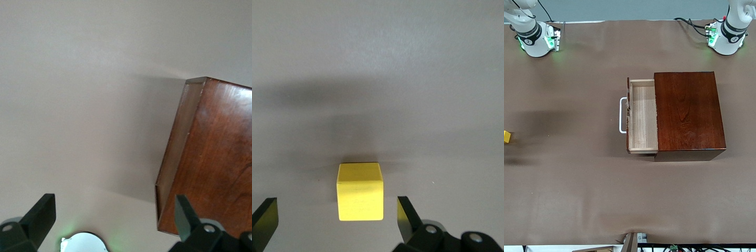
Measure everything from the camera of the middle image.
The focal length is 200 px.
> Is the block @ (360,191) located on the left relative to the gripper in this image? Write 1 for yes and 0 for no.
0
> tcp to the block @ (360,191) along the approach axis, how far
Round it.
0.05 m
